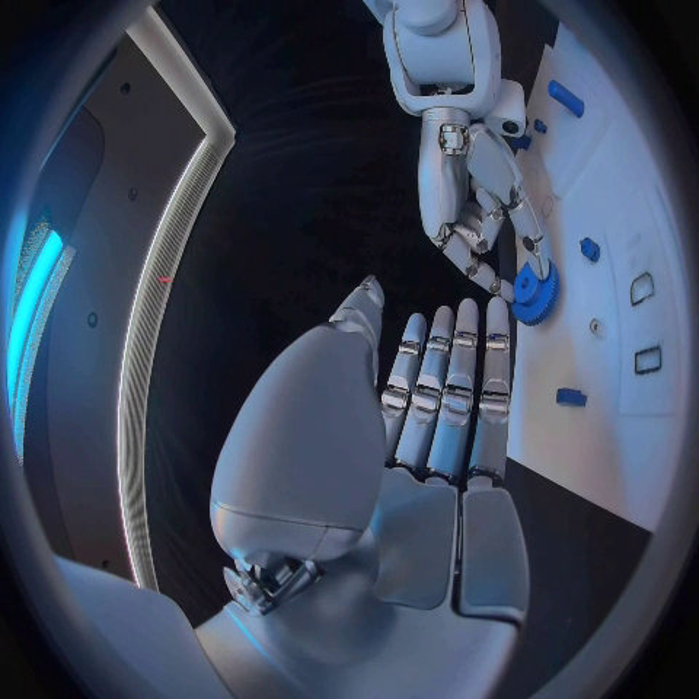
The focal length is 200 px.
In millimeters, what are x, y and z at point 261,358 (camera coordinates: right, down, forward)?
(-334, 28, 688)

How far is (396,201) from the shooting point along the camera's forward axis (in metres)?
0.67

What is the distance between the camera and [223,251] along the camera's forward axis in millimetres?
857

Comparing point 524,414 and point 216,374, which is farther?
point 216,374

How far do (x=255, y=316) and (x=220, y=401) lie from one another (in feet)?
1.05

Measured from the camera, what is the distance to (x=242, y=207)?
890 mm

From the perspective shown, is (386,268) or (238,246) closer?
(386,268)

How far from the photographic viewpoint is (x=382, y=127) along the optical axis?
2.538 ft

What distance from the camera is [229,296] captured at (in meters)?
0.78

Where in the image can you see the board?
[641,191]

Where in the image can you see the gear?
(535, 296)

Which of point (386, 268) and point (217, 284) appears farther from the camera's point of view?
point (217, 284)

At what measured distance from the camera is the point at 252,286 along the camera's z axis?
0.76 m

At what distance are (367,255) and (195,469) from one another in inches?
41.39

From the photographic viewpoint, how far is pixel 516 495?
0.16 m

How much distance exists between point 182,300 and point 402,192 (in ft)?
4.00

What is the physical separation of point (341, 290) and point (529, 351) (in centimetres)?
55.2

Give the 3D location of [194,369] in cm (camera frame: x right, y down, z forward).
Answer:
(-75.5, 7.5, 77.3)

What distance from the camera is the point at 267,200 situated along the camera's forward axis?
844 millimetres
